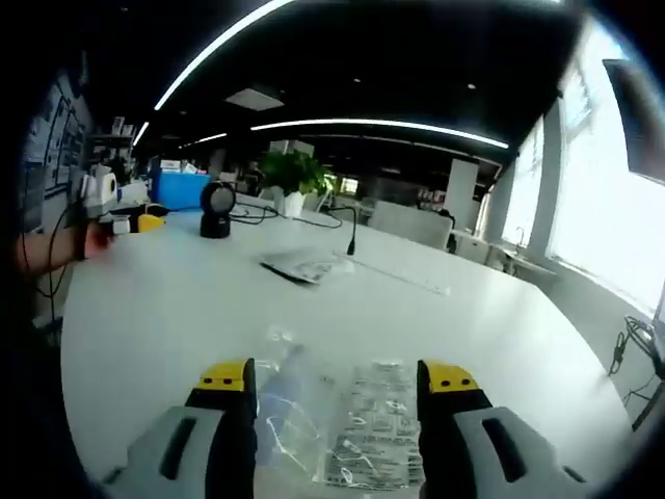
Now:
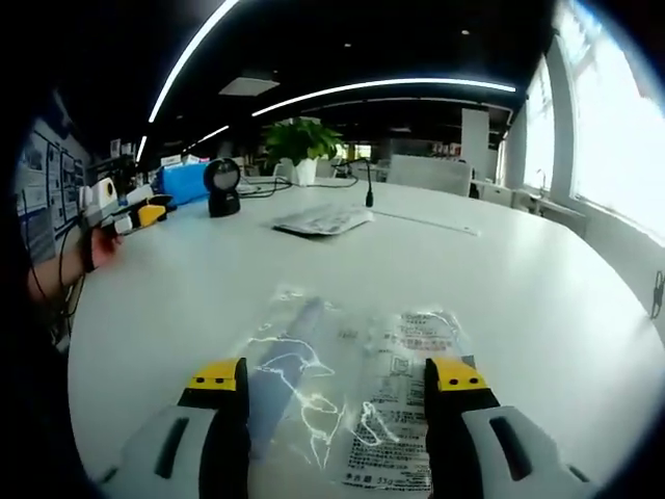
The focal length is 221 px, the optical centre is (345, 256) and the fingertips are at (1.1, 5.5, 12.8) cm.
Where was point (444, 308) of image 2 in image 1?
[411, 359]
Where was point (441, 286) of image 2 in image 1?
[408, 342]
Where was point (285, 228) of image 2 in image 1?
[272, 266]
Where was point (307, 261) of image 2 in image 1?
[290, 304]
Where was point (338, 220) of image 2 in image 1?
[321, 268]
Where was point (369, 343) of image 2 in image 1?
[344, 388]
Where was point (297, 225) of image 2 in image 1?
[284, 266]
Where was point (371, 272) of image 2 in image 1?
[348, 325]
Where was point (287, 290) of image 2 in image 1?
[277, 331]
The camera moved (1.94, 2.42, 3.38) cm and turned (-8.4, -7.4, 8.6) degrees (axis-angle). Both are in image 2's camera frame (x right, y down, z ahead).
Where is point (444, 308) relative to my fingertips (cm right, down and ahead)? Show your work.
In image 1: (411, 359)
Lens distortion: too large to triangulate
Depth ≈ 17.5 cm
Right of the camera ≈ 8.6 cm
Down from the camera ≈ 4.5 cm
From the fingertips = (right, down, depth) - fingertips = (8.6, 4.5, 17.5) - (1.1, 5.5, 12.8) = (7.5, -1.0, 4.7) cm
Is that point where the fingertips would close? no
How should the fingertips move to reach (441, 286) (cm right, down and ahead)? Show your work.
In image 1: (408, 342)
Lens distortion: too large to triangulate
Depth ≈ 20.8 cm
Right of the camera ≈ 9.7 cm
Down from the camera ≈ 3.0 cm
From the fingertips = (right, down, depth) - fingertips = (9.7, 3.0, 20.8) - (1.1, 5.5, 12.8) = (8.6, -2.5, 8.0) cm
Is that point where the fingertips would close? no
